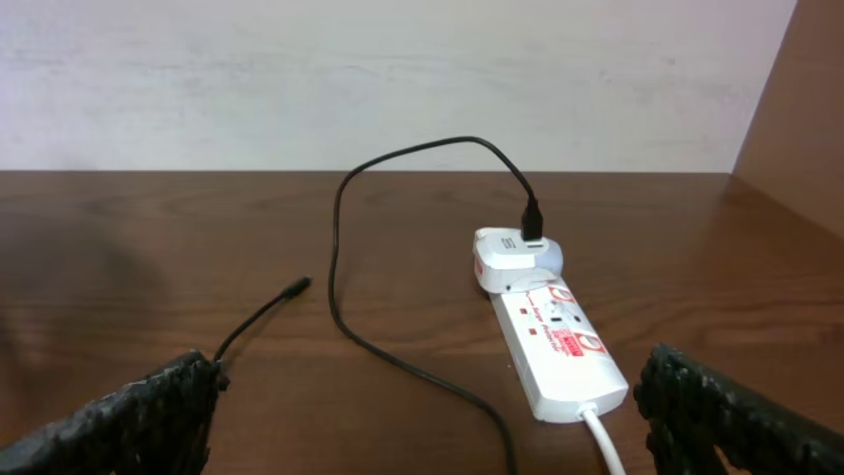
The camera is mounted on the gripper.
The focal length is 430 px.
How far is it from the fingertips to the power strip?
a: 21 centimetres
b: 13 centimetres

a

